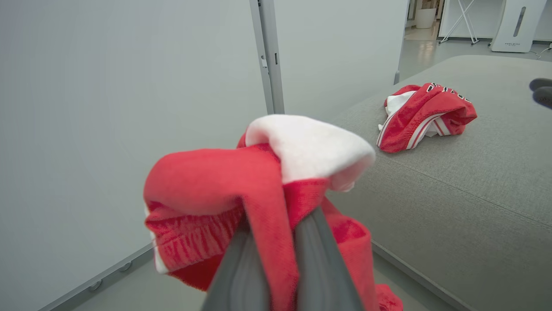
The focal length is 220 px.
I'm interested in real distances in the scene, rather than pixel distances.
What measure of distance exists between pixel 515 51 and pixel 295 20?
9.488ft

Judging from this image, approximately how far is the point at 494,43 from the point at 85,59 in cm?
339.7

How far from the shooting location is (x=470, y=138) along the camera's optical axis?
401 millimetres

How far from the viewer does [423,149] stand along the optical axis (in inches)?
16.13

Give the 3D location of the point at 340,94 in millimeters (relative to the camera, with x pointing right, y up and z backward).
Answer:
(291, 275, -969)

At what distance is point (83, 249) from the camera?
0.511 metres

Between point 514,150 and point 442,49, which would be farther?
point 442,49

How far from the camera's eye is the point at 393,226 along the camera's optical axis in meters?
0.438

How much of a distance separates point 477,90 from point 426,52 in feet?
8.755

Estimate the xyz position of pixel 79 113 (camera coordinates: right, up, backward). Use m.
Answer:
(-0.395, 0.084, -0.420)

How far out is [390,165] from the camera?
0.422 meters

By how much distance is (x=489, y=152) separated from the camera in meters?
0.364

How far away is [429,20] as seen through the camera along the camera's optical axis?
3.703 meters

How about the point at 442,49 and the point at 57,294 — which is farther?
the point at 442,49

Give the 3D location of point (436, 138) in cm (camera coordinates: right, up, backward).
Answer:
(31.8, 3.3, -42.0)

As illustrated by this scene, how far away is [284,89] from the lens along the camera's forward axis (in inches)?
29.61

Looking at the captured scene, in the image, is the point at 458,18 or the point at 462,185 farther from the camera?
the point at 458,18

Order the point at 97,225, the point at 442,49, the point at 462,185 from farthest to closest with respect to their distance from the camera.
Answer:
the point at 442,49 → the point at 97,225 → the point at 462,185

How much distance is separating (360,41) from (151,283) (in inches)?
45.86

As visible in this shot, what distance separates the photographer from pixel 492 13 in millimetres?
2335

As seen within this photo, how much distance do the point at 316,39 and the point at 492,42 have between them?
2756 millimetres

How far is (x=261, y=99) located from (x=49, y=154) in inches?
21.00

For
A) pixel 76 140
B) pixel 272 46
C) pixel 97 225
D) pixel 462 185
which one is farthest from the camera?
pixel 272 46
